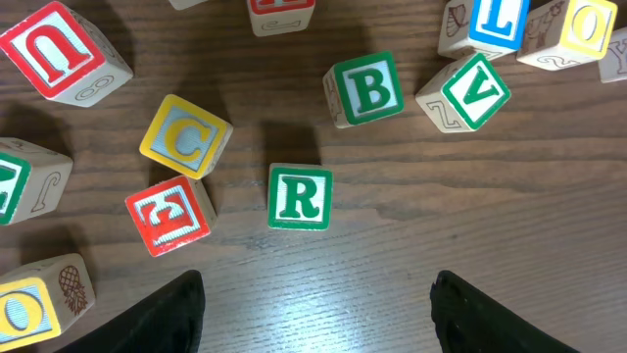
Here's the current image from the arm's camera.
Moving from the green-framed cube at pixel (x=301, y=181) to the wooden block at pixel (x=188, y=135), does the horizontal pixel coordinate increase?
no
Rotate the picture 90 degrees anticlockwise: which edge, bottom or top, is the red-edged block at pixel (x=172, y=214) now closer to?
bottom
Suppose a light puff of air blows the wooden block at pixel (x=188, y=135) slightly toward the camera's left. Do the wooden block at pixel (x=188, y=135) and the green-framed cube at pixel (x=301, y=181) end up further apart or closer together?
further apart
